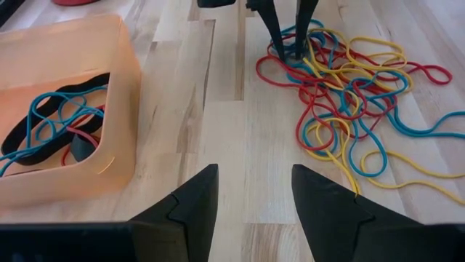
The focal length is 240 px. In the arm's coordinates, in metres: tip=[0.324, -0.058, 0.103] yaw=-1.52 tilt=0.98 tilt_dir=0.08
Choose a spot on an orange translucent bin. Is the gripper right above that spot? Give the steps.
Orange translucent bin: at (55, 54)
Where the gripper would land: (253, 229)
Offset right in the image: about -0.228 m
Offset up in the image: about 0.189 m
Image right, in the arm's axes = (cos(yaw), sin(yaw)) = (cos(-1.52), sin(-1.52)) = (0.051, -0.999)
Image up, in the arm's axes = (-sin(yaw), cos(yaw)) = (0.999, 0.051)
Move = offset right * image right + offset up * image up = -0.228 * (0.051, -0.999) + 0.189 * (0.999, 0.051) = (0.177, 0.237) m
Goal = tip + move = (0.324, -0.058) + (0.177, 0.237) = (0.501, 0.179) m
Distance to move = sqrt(0.177^2 + 0.237^2) = 0.296 m
Lined up (within 0.02 m)? 0.296 >= 0.02, so no
